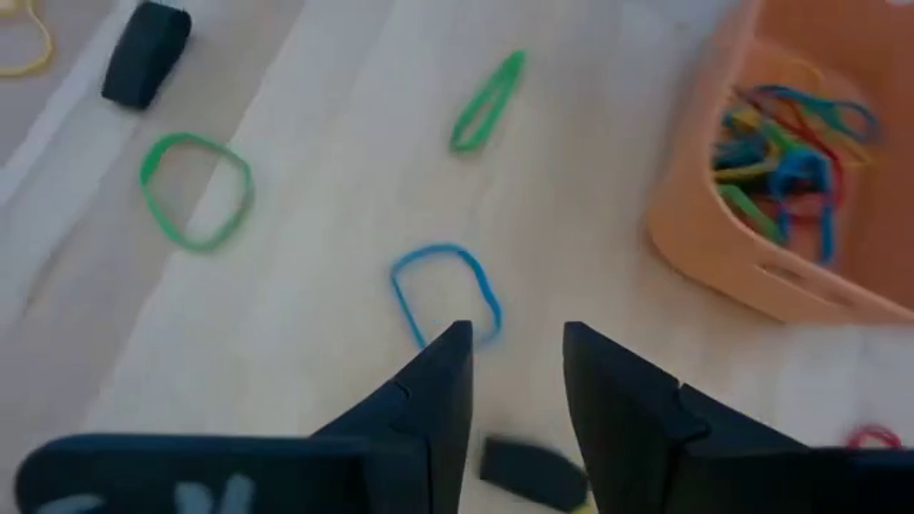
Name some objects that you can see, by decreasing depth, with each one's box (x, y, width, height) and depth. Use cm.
- blue rubber band: [753, 84, 128, 59]; 29.9 cm
- yellow rubber band: [790, 57, 85, 111]; 29.2 cm
- red rubber band: [737, 90, 108, 134]; 28.9 cm
- yellow rubber band: [733, 106, 28, 22]; 28.6 cm
- green rubber band: [450, 50, 76, 103]; 27.7 cm
- orange plastic bin: [647, 0, 267, 323]; 27.6 cm
- green rubber band: [760, 121, 44, 32]; 27.3 cm
- blue rubber band: [714, 133, 54, 37]; 27.1 cm
- green rubber band: [717, 184, 67, 60]; 26.2 cm
- blue rubber band: [768, 148, 67, 116]; 26.1 cm
- yellow rubber band: [713, 153, 68, 28]; 26.0 cm
- red rubber band: [847, 424, 56, 24]; 25.3 cm
- blue rubber band: [390, 244, 113, 106]; 24.4 cm
- black block: [101, 1, 90, 109]; 23.8 cm
- green rubber band: [140, 133, 114, 120]; 23.8 cm
- black block: [480, 437, 108, 76]; 20.6 cm

